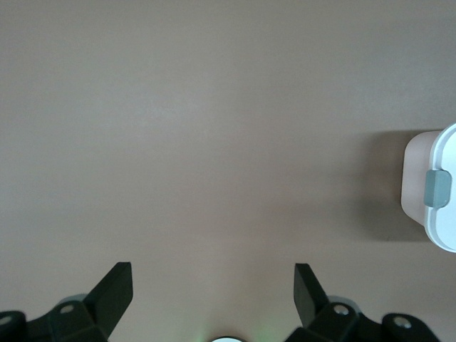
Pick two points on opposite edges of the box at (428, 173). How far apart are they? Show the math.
Physical size ≈ 20.3 cm
Opposite edges: (428, 132), (428, 236)
Size in pixels = 236 - 132 = 104 px
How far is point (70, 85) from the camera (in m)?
0.639
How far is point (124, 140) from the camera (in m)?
0.651
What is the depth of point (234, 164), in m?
0.644
